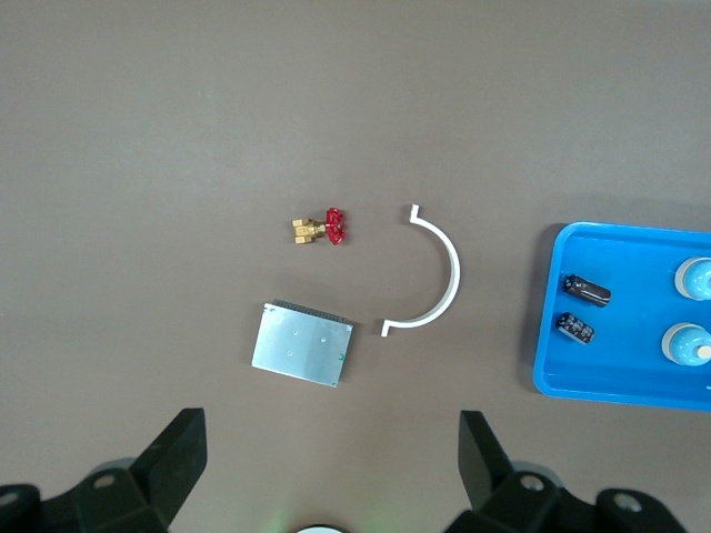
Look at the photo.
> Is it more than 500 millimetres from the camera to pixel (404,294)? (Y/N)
Y
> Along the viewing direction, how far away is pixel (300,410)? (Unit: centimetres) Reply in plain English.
The camera is separated from pixel (300,410) by 68 centimetres.
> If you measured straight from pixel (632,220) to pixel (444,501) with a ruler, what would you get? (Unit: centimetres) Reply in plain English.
The real-world distance between pixel (632,220) and pixel (444,501) is approximately 53 centimetres.
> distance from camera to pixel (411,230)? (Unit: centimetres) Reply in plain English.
Pixel (411,230) sits 64 centimetres from the camera.
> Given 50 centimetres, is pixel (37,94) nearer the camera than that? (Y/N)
N
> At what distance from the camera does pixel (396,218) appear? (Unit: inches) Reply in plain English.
The camera sees pixel (396,218) at a depth of 25 inches.
